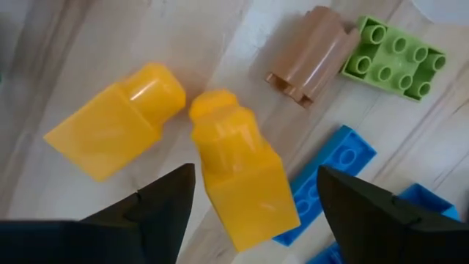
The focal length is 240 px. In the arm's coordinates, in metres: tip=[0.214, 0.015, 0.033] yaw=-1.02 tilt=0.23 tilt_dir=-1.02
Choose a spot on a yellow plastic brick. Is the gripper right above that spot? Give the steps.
Yellow plastic brick: pixel (242, 176)
Where the gripper would land: (258, 173)
Error right in the image ≈ -0.011 m
Error up in the image ≈ 0.008 m
Image right, in the arm's axes = (cos(yaw), sin(yaw)) = (cos(-1.02), sin(-1.02)) = (0.523, -0.852)
Image up, in the arm's axes = (-sin(yaw), cos(yaw)) = (0.852, 0.523)
Move = error right · image right + error up · image up = -0.011 · (0.523, -0.852) + 0.008 · (0.852, 0.523) = (0.001, 0.014) m
Goal = tip + move = (0.214, 0.015) + (0.001, 0.014) = (0.215, 0.029) m
Length of the move = √(0.001² + 0.014²) = 0.014 m
Lined up (within 0.02 m)? 0.014 < 0.02, so yes
